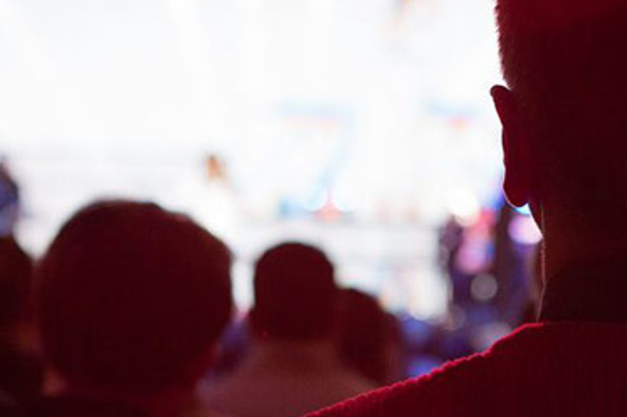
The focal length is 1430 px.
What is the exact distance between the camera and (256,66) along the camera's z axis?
1122cm

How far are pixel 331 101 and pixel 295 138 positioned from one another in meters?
0.42

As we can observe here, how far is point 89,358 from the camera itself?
1.89 m

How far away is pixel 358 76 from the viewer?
11060mm

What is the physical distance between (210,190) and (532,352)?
9548mm

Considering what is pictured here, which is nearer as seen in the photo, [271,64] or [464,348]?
[464,348]

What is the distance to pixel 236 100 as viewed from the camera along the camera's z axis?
1112cm

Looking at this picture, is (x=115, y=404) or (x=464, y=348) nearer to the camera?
(x=115, y=404)

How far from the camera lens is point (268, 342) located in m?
2.94

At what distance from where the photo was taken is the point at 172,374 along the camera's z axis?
190 centimetres

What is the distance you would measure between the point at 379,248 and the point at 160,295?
28.8 ft

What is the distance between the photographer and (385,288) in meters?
10.5

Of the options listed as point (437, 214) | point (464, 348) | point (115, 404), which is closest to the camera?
point (115, 404)

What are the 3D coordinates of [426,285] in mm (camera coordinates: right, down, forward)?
(841, 569, 10659)

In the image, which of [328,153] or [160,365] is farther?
[328,153]

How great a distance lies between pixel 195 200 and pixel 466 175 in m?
2.07

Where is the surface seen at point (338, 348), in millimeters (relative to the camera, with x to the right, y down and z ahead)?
(63, 347, 3556)

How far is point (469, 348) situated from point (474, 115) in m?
3.38

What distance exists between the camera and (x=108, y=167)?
11163mm

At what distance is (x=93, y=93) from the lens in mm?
11249

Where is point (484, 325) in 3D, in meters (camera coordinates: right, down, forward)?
(1.12, 0.76, 9.30)

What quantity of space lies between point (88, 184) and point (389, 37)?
2.60 m

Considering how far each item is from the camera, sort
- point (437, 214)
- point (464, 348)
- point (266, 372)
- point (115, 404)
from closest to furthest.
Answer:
point (115, 404), point (266, 372), point (464, 348), point (437, 214)
